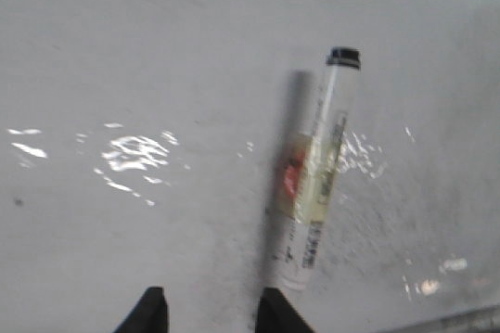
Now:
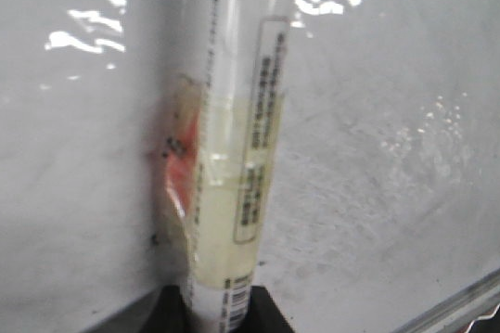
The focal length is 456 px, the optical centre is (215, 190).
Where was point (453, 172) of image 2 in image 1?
[427, 225]
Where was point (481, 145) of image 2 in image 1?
[446, 212]
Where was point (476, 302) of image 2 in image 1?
[447, 331]
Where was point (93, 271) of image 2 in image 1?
[239, 218]
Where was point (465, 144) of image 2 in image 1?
[435, 209]
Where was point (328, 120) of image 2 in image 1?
[357, 172]
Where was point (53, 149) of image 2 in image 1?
[240, 155]
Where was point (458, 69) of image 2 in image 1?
[429, 162]
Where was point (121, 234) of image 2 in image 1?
[255, 203]
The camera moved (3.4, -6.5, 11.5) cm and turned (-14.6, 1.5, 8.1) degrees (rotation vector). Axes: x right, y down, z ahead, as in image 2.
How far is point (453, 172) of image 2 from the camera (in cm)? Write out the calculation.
In image 1: (427, 225)
Lens distortion: small
Corrected for the turn = (427, 225) rotated by (14.6, -1.5, -8.1) degrees = (412, 79)
Disparity in y = 79 - 172 = -93 px
Pixels from centre = 79 - 190 = -111 px
Depth = (focal length * move down - pixels from centre * move ahead) / disparity = (456 * (-6.5) - (-111) * 11.5) / (-93) = (-2964 - (-1276.5)) / (-93) = -1687.5 / (-93) = 18.1 cm
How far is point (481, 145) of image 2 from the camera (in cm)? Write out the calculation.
In image 1: (446, 212)
Lens distortion: small
Corrected for the turn = (446, 212) rotated by (14.6, -1.5, -8.1) degrees = (430, 62)
Disparity in y = 62 - 145 = -83 px
Pixels from centre = 62 - 190 = -128 px
Depth = (focal length * move down - pixels from centre * move ahead) / disparity = (456 * (-6.5) - (-128) * 11.5) / (-83) = (-2964 - (-1472)) / (-83) = -1492 / (-83) = 18.0 cm
